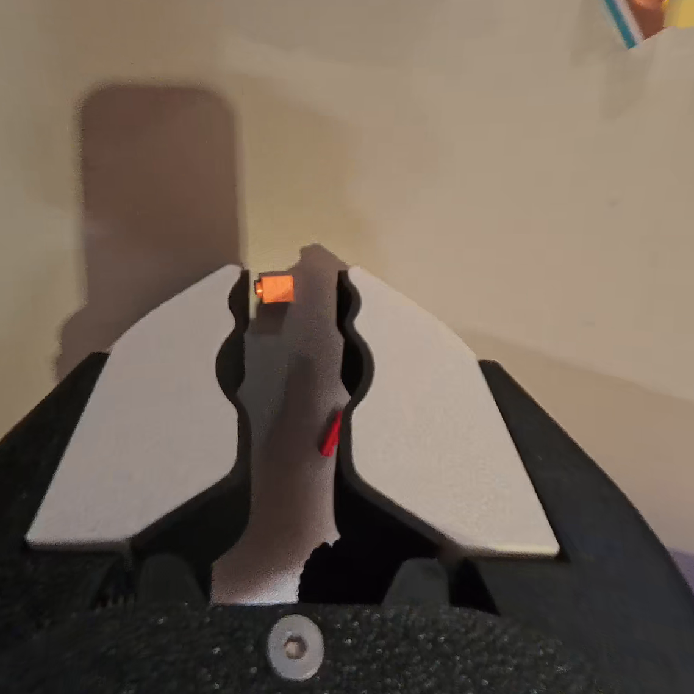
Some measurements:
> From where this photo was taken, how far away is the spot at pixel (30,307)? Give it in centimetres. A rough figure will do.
approx. 14 cm
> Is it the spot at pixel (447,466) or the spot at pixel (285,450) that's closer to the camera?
the spot at pixel (447,466)
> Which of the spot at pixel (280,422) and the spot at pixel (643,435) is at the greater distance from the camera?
the spot at pixel (643,435)
